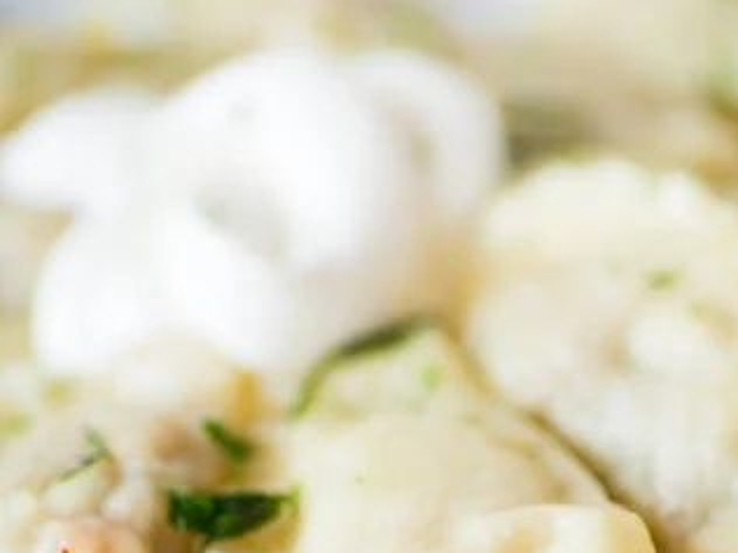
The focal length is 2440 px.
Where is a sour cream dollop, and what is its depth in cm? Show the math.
Location: (267, 208)
Opposite edges: (38, 288), (500, 134)
Apparent size = √((500 - 38)² + (288 - 134)²) = 487 px
True size ≈ 7.0 cm
Distance = focal length · true size / apparent size = 2440 · 7.0 / 487 = 35.1 cm
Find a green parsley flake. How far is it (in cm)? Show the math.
Location: (356, 353)
Opposite edges: (290, 409), (433, 318)
Apparent size = √((433 - 290)² + (409 - 318)²) = 169 px
True size ≈ 2.4 cm
Distance = focal length · true size / apparent size = 2440 · 2.4 / 169 = 34.7 cm
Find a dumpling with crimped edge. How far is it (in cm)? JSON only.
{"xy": [447, 551], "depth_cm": 30.7}
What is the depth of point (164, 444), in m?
0.328
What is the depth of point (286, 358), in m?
0.343
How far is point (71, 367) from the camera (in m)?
0.345
